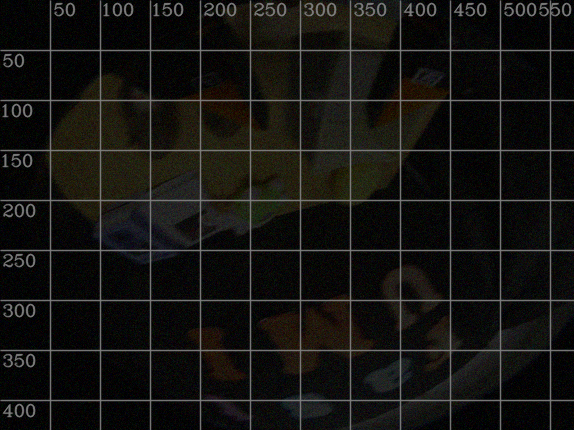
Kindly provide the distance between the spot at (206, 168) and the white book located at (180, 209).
The direct distance between the spot at (206, 168) and the white book located at (180, 209) works out to 133 millimetres.

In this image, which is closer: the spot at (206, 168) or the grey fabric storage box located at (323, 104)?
Between the grey fabric storage box located at (323, 104) and the spot at (206, 168), the nearer to the camera turns out to be the grey fabric storage box located at (323, 104).

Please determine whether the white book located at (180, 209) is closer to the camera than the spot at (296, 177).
Yep.

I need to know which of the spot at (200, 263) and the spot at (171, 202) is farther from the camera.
Comparing the spot at (200, 263) with the spot at (171, 202), the object at greater depth is the spot at (200, 263).

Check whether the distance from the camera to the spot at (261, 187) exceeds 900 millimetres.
Nope.

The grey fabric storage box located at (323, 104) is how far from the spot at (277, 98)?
Measured in 3D, the distance from the spot at (277, 98) to the grey fabric storage box located at (323, 104) is 154 millimetres.

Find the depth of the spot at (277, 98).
The spot at (277, 98) lies at roughly 286 millimetres from the camera.

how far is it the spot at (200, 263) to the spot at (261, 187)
A straight line from the spot at (200, 263) to the spot at (261, 187) would be 463 millimetres long.

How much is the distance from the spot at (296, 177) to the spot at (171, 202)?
Measured point to point, the spot at (296, 177) and the spot at (171, 202) are 341 millimetres apart.

